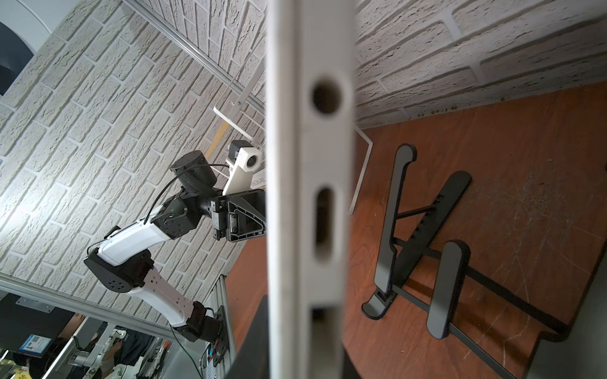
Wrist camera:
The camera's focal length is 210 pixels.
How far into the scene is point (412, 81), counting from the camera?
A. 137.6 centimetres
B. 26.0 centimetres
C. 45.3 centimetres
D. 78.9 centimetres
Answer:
C.
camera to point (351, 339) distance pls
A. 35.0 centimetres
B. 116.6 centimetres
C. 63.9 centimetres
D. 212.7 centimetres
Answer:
A.
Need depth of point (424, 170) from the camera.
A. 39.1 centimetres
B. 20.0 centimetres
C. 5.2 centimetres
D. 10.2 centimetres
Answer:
A.
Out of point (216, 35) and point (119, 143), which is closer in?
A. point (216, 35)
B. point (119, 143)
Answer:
A.
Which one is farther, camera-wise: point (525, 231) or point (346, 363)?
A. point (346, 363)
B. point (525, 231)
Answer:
B.
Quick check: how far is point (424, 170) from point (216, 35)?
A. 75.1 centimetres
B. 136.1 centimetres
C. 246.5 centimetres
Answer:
A.
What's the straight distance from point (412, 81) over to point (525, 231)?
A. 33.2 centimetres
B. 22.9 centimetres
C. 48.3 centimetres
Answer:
A.
